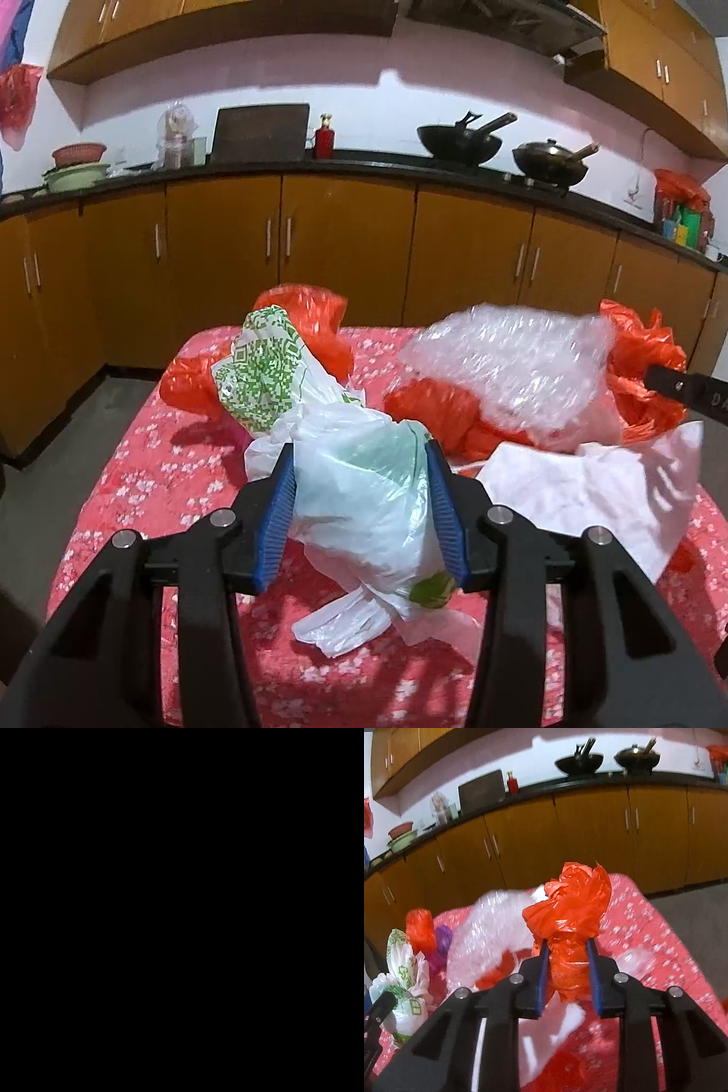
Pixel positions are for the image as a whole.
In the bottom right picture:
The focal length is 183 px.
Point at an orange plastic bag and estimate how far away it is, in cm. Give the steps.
Position in the image: (570, 911)
Opposite edges: (524, 921), (596, 937)
Size in the image = √((596 - 524)² + (937 - 921)²) = 74 px
Real size ≈ 4.9 cm
Distance = focal length × real size / size in the image = 183 × 4.9 / 74 = 12.1 cm
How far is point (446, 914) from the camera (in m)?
0.420
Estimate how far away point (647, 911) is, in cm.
30.2
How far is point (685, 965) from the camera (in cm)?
19.3
